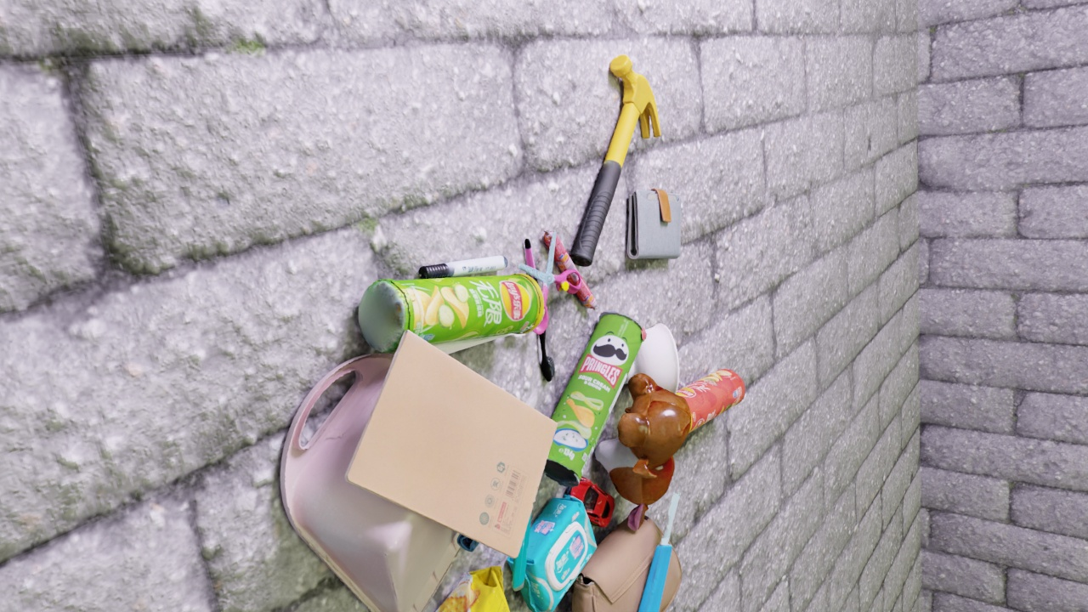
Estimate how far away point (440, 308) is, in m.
0.786
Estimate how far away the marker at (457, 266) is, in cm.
86.9
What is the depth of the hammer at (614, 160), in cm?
107.8
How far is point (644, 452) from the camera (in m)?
1.015
